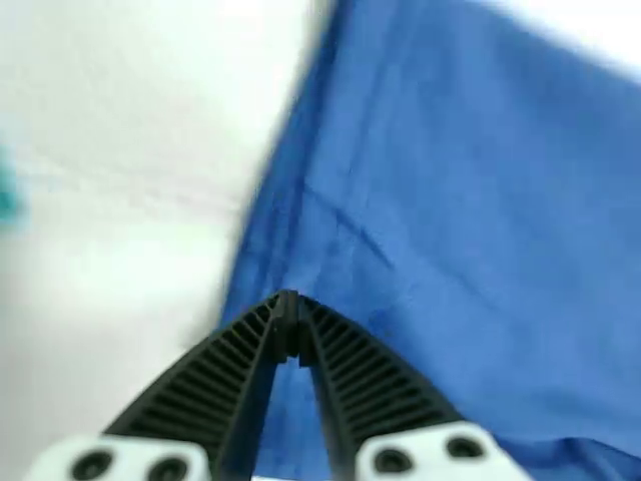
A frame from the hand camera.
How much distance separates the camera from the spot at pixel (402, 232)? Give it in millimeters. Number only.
143

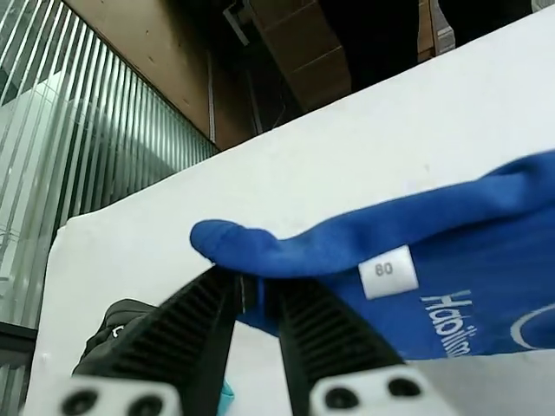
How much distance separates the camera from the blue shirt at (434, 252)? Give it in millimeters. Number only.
133

